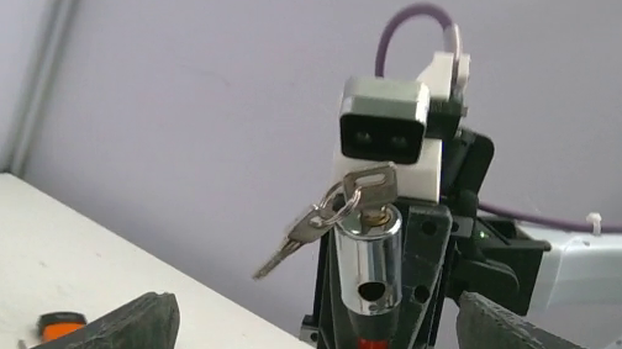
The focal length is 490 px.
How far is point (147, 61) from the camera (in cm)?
73.6
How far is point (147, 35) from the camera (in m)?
0.727
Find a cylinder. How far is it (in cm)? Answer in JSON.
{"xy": [369, 234], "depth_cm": 17.4}
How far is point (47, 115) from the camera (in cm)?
78.8
